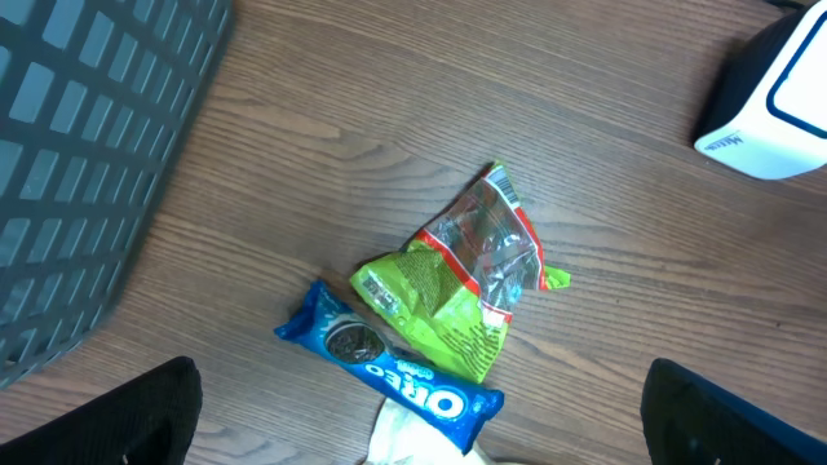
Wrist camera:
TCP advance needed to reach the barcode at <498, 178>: 270 millimeters
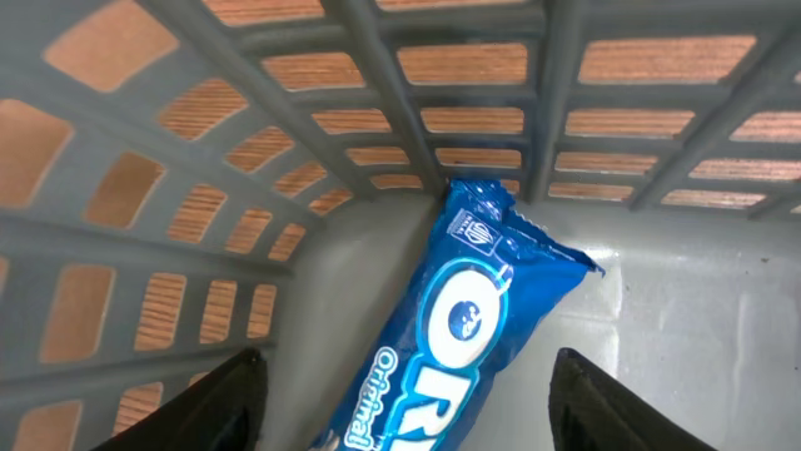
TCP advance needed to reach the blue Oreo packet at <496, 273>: 27 millimeters
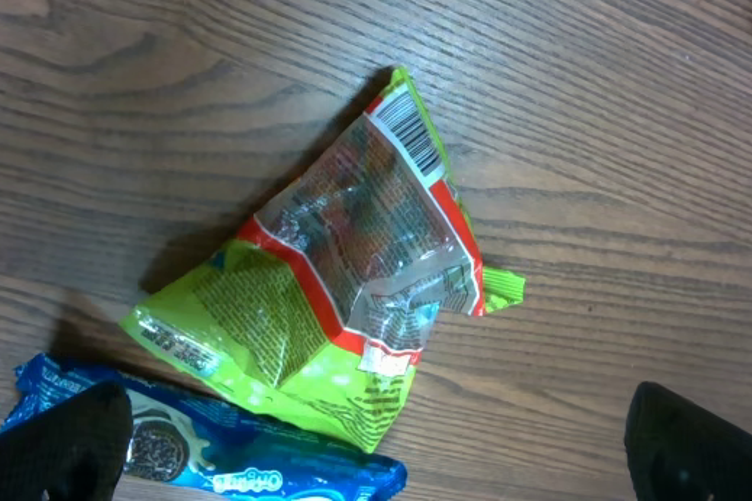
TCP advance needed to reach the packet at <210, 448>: 85 millimeters
